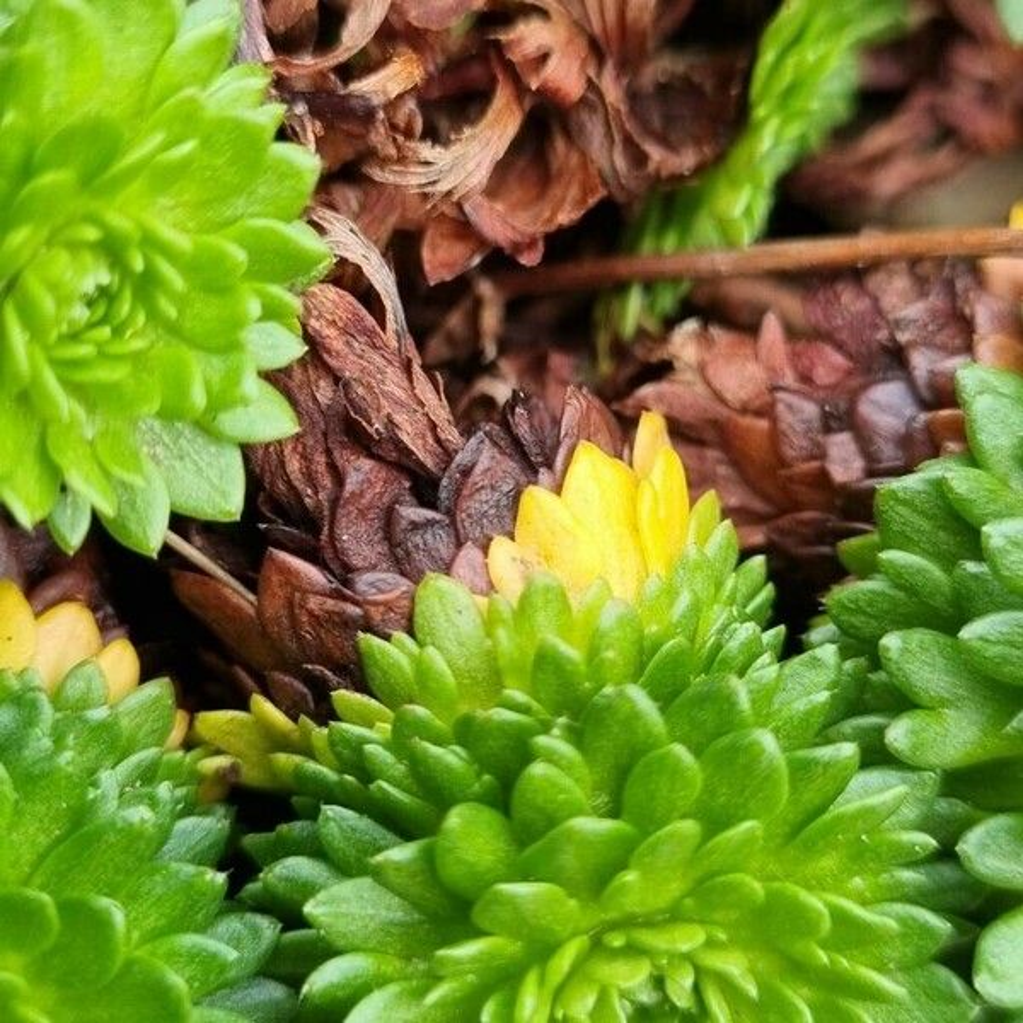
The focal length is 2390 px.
What's the grasp width for the mossy cushion plant at (604, 800)? [centimetres] Round it. Write numbers in words. Two centimetres.
Distance of the mossy cushion plant at (604, 800) from the lens? [centimetres] Round it. Write numbers in words. Six centimetres.
